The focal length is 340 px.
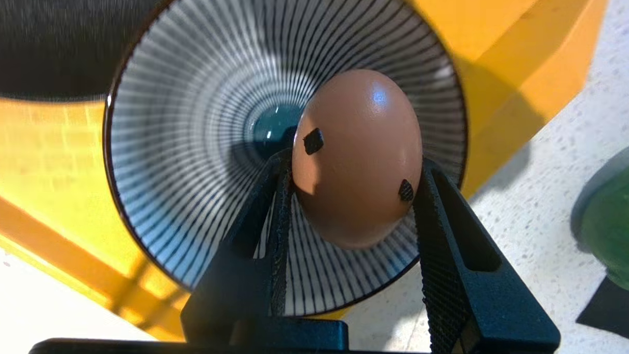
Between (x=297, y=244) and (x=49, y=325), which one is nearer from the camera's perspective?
(x=297, y=244)

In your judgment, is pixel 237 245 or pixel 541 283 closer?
pixel 237 245

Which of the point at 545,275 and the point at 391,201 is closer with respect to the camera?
the point at 391,201

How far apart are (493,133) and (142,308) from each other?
0.638ft

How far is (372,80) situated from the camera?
9.4cm

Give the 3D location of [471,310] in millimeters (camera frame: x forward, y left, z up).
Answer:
(66, -32, -27)

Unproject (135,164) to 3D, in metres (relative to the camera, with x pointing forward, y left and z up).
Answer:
(0.104, 0.056, 0.004)

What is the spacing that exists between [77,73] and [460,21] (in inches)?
6.78

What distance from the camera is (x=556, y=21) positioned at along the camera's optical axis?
157 millimetres

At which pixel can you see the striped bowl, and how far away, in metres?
[196, 122], 0.121 metres

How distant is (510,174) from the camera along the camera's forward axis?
0.628 feet

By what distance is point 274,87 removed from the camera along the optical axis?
0.138 metres

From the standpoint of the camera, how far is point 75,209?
6.32 inches

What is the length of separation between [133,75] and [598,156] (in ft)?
0.807

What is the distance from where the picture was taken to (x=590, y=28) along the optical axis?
0.152 m

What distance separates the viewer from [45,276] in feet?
0.556

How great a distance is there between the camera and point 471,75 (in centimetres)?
16.7

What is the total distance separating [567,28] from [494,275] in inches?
5.69

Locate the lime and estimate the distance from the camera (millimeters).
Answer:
[619,226], 177 millimeters
